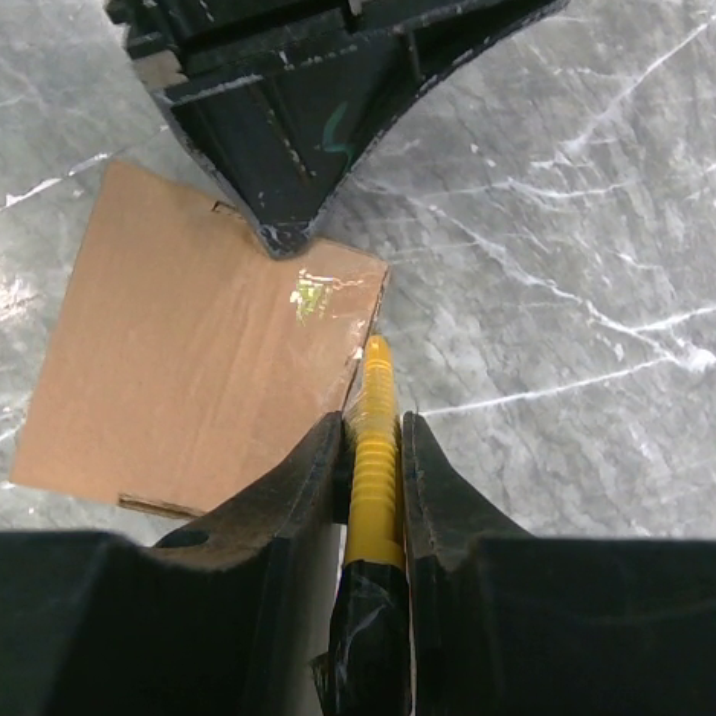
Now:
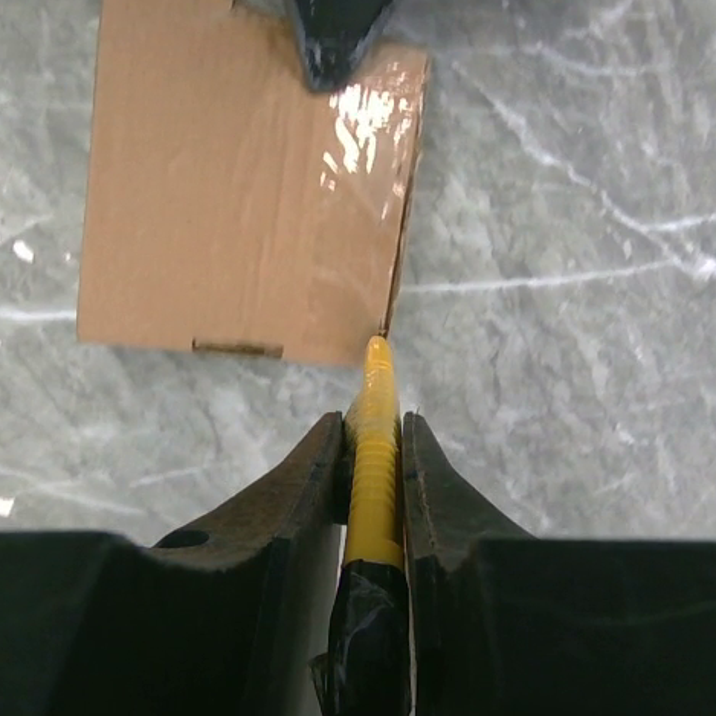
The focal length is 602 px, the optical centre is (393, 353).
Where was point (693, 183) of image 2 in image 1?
[676, 283]
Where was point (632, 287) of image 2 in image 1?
[629, 387]
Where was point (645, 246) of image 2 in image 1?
[636, 346]
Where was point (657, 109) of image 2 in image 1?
[630, 220]
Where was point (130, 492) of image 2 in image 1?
hidden
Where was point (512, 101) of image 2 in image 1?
[490, 232]
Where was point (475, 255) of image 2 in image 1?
[471, 377]
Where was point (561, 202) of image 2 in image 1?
[548, 317]
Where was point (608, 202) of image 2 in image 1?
[594, 311]
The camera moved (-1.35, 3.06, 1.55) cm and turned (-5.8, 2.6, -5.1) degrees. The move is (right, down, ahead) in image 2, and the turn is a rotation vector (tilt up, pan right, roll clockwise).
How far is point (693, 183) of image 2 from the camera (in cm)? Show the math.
In image 1: (676, 283)
Lens distortion: small
Without the rotation = (676, 283) rotated by (5.8, -2.6, 5.1) degrees = (655, 247)
Shift in y = 247 - 183 = 64 px
Pixels from centre = 247 - 353 = -106 px
Depth = (focal length * move down - pixels from centre * move ahead) / shift = (602 * 3.06 - (-106) * 1.55) / 64 = (1842.12 - (-164.3)) / 64 = 2006.42 / 64 = 31.4 cm
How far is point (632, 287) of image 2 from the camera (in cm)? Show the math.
In image 1: (629, 387)
Lens distortion: small
Without the rotation = (629, 387) rotated by (5.8, -2.6, 5.1) degrees = (596, 345)
Shift in y = 345 - 287 = 58 px
Pixels from centre = 345 - 353 = -8 px
Depth = (focal length * move down - pixels from centre * move ahead) / shift = (602 * 3.06 - (-8) * 1.55) / 58 = (1842.12 - (-12.4)) / 58 = 1854.52 / 58 = 32.0 cm
